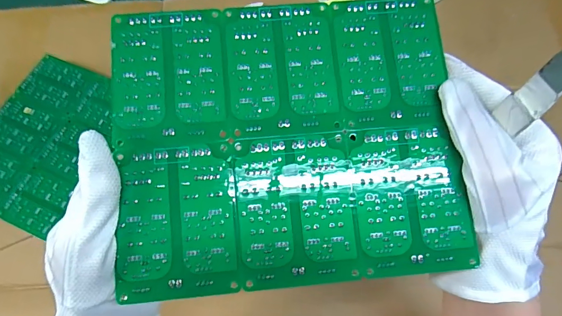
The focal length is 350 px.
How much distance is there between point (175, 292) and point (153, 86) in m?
0.124

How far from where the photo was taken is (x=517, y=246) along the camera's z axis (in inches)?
7.87

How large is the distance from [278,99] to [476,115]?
116 millimetres

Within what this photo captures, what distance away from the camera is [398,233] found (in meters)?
0.204

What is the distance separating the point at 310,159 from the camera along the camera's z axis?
0.693 feet

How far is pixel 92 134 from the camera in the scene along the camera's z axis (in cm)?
18.4

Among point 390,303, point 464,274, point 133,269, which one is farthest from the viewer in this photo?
point 390,303

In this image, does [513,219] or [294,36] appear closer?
[513,219]

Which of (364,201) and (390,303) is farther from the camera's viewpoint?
(390,303)

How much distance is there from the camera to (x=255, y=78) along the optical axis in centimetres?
22.1

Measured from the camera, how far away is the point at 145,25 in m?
0.225

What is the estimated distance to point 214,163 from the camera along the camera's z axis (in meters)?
0.207

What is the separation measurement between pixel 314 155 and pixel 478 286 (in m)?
0.127

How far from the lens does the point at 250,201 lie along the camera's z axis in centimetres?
20.5

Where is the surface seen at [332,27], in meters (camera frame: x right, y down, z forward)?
(0.033, -0.085, 0.230)

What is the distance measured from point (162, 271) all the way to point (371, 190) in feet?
0.426

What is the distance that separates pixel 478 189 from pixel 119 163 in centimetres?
20.9

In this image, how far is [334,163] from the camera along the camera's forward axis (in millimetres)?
211

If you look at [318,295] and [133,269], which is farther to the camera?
[318,295]

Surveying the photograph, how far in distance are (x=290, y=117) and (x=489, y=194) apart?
0.122 m

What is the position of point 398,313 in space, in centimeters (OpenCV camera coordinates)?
(12.4, 16.4, 36.2)

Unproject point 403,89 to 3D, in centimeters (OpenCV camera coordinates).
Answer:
(7.7, -4.3, 22.2)

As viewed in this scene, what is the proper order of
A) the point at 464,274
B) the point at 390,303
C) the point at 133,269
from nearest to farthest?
the point at 133,269 → the point at 464,274 → the point at 390,303
